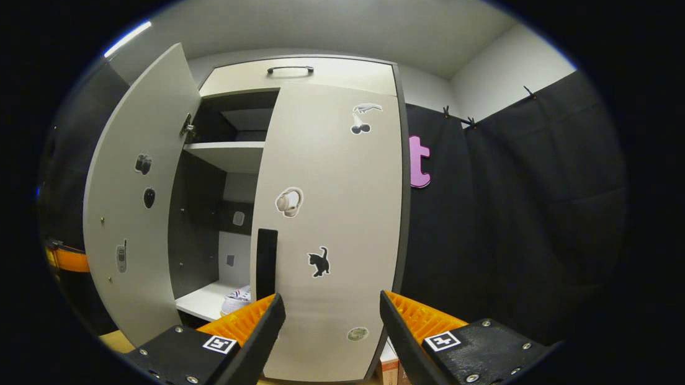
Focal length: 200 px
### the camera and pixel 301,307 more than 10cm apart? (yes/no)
yes

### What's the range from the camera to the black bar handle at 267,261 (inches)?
~8.3in

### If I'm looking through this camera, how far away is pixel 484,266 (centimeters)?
~69.4cm

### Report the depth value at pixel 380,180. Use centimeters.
~25.5cm

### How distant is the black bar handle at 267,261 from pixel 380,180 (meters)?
~0.183m

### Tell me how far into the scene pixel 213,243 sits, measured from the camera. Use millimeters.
~492mm

